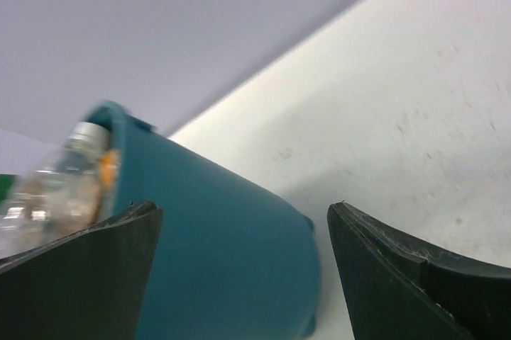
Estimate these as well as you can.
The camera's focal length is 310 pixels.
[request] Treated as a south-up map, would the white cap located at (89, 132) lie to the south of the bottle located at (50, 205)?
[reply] yes
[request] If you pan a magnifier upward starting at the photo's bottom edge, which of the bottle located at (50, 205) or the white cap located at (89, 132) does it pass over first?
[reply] the bottle
